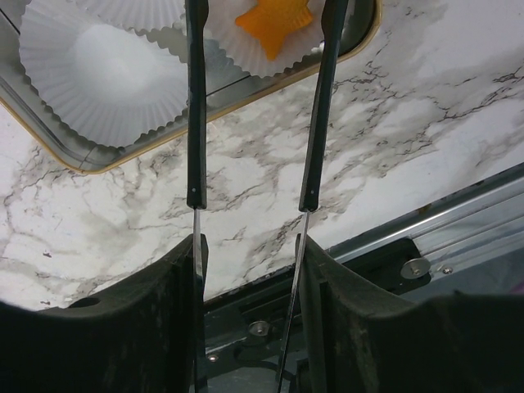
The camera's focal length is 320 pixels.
**Question:** If the white paper cup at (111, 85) were moved farther out on its current side of the gripper, which way would it go in the image, left or right?
**Answer:** left

**Question:** Relative to the white paper cup, is steering to the right a move away from or toward it?
**Answer:** away from

